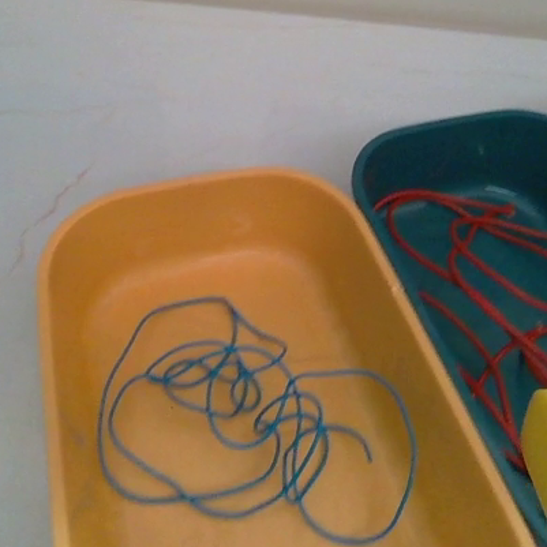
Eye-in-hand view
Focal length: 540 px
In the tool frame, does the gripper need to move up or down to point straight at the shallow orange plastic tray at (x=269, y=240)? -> down
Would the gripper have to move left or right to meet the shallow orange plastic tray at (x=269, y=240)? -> right
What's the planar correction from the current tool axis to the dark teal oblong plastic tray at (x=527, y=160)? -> right 183 mm; down 45 mm
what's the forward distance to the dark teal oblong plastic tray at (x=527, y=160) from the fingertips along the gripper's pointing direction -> 266 mm
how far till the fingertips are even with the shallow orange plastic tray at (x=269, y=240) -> 218 mm
